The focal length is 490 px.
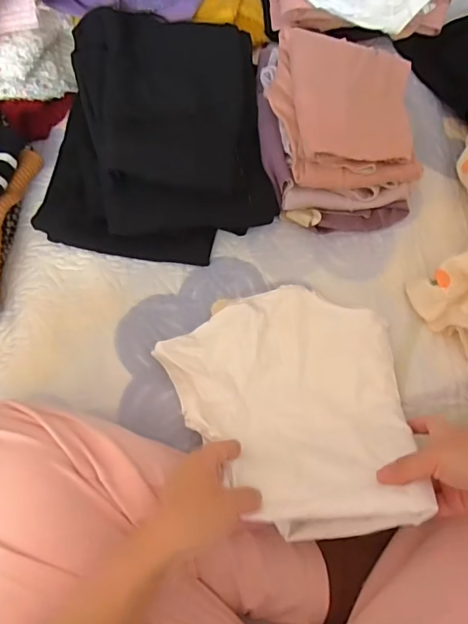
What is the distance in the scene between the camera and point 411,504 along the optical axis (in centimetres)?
37.3

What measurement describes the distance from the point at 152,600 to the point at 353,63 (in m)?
0.617

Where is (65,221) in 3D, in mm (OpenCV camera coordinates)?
(-211, -114, 609)

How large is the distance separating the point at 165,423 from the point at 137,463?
12.0 cm

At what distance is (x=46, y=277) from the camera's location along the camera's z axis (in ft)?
1.941

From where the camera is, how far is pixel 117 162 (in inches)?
21.63

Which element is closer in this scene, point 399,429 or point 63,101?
point 399,429

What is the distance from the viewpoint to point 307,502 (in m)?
0.394

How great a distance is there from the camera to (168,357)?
1.715 ft

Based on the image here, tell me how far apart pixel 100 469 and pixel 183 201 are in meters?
0.316

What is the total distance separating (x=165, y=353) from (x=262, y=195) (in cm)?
22.7

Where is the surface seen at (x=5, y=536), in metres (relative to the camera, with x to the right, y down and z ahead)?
(-0.163, 0.160, 0.348)

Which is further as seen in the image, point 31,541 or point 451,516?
point 451,516

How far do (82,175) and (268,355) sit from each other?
1.089 ft

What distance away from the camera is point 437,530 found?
15.46 inches

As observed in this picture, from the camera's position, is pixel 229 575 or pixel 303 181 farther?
pixel 303 181

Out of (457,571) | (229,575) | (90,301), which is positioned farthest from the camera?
(90,301)

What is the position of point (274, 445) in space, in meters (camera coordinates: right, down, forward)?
(0.038, 0.127, 0.465)

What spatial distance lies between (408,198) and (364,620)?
477mm

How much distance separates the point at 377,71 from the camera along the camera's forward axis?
2.044 feet

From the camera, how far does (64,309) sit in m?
0.568

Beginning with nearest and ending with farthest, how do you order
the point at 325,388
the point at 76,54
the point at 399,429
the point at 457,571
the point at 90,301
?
1. the point at 457,571
2. the point at 399,429
3. the point at 325,388
4. the point at 90,301
5. the point at 76,54

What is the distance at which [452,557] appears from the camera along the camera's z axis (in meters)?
0.375
